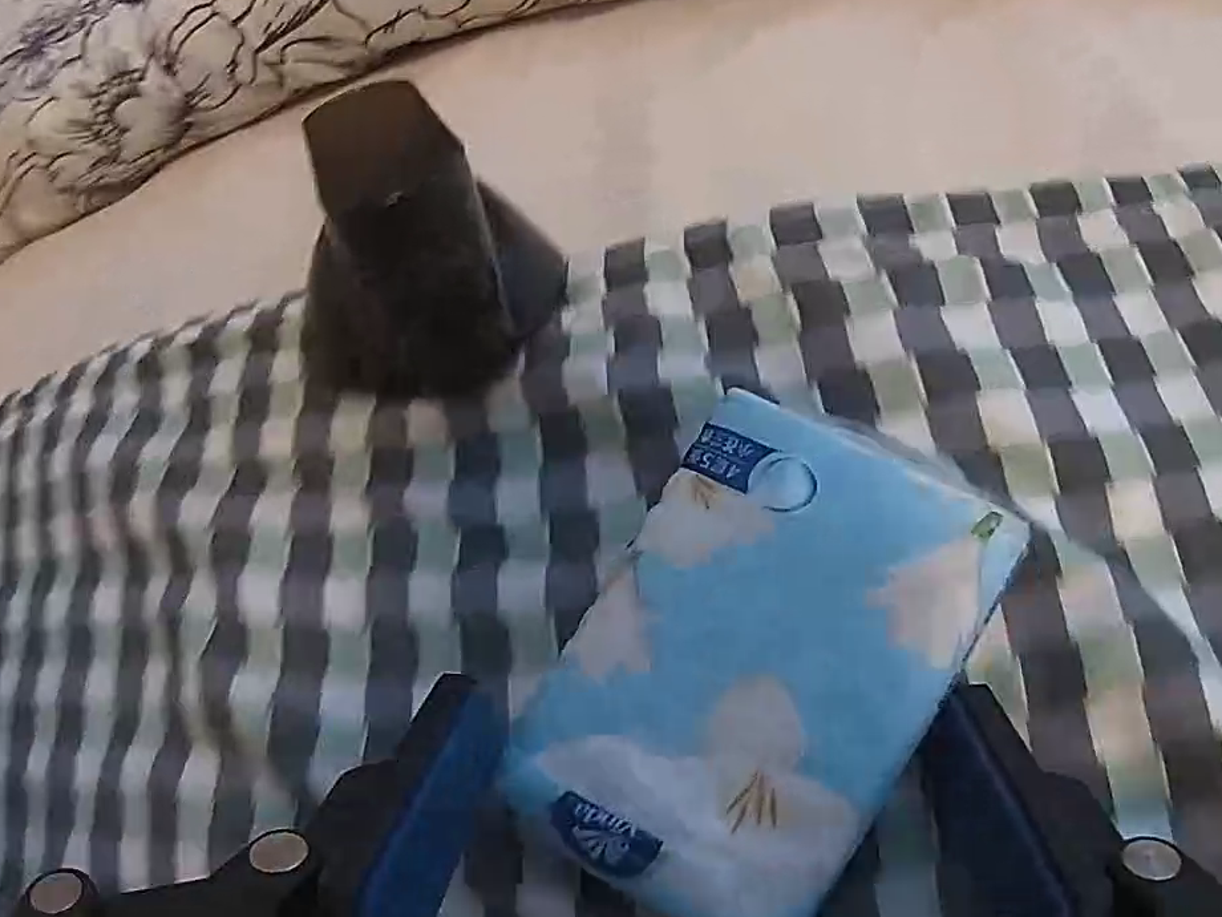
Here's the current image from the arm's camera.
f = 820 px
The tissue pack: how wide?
4.8cm.
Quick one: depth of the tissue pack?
10.7cm.
